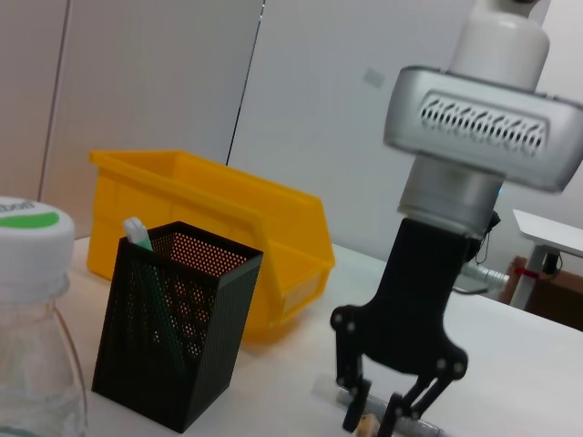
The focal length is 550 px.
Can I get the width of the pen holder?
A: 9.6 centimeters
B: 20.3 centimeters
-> A
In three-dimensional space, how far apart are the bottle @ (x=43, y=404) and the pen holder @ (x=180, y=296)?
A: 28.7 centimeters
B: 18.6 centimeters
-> B
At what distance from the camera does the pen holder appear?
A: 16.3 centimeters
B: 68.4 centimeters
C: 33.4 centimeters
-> C
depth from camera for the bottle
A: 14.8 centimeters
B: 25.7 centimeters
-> A
